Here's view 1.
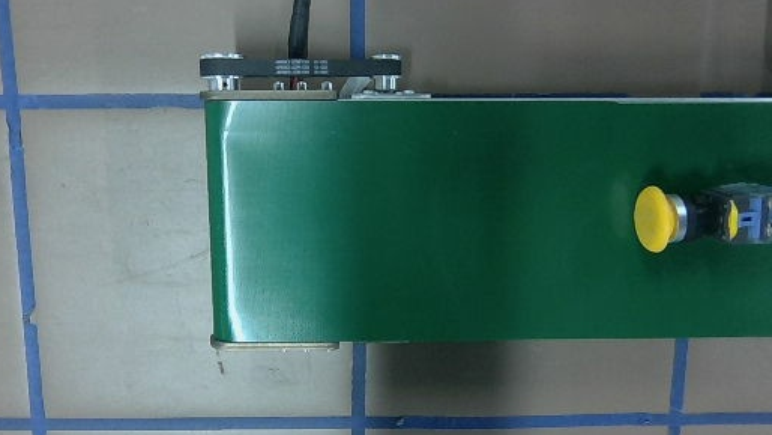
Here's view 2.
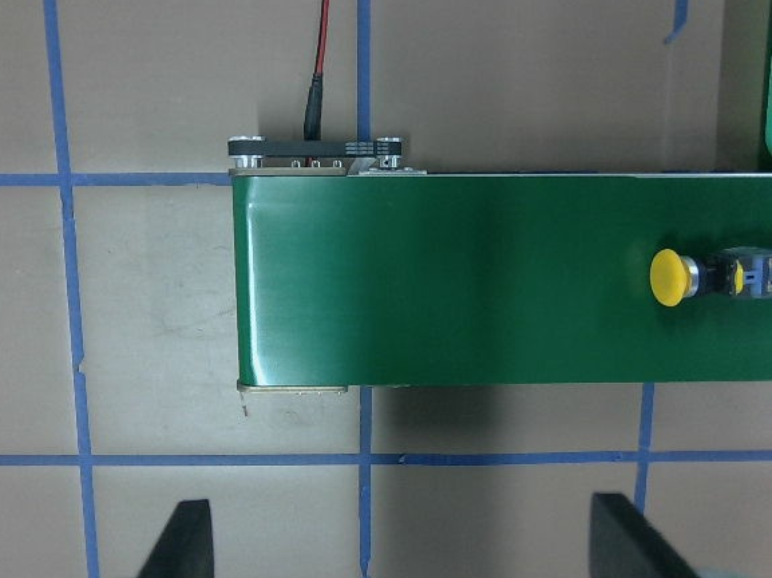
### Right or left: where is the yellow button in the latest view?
right

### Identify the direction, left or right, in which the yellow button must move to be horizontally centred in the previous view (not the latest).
left

